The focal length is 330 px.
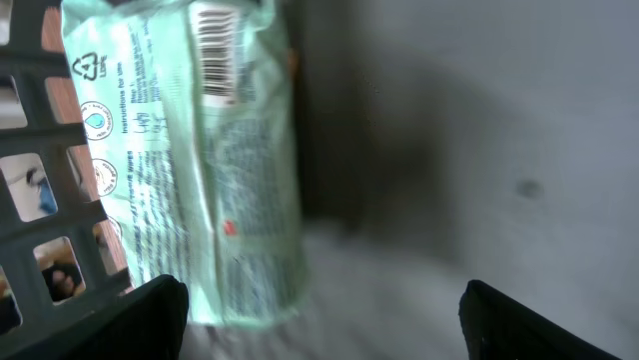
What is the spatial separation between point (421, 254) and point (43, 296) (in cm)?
15.2

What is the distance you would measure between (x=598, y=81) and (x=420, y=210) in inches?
2.95

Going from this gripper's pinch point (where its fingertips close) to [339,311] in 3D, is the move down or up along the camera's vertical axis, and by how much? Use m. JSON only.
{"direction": "down", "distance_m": 0.029}

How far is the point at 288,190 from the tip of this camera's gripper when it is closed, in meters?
0.035

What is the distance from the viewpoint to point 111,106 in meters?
0.105

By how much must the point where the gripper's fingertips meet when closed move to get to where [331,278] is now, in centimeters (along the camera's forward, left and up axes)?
(5.7, -0.6, -1.2)

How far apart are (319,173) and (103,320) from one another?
94mm

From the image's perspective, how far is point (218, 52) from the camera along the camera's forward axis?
9.6cm

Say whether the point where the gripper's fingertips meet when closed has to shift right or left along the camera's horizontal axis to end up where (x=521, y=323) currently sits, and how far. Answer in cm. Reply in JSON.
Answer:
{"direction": "right", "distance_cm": 4.4}

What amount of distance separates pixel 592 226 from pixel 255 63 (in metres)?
0.134

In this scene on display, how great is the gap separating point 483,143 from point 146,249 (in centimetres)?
12.9

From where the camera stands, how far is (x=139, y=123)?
4.07 inches

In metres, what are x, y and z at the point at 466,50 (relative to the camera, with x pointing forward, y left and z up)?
(0.117, -0.053, 0.047)

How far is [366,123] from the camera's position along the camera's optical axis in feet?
0.434

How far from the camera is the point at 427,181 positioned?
0.131m

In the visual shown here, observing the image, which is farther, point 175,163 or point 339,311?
point 339,311

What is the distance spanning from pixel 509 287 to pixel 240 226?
0.111m

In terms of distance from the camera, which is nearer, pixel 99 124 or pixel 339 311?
pixel 99 124

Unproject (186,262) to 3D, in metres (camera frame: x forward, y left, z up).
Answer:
(0.111, 0.046, -0.028)

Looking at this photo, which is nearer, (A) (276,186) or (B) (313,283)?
(A) (276,186)

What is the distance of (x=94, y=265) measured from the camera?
14.3 centimetres

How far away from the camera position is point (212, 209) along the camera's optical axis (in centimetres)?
10.5

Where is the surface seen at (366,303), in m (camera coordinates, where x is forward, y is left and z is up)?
(0.151, -0.021, -0.057)

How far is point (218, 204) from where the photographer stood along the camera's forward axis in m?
0.104

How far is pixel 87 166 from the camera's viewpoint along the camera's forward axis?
143 millimetres
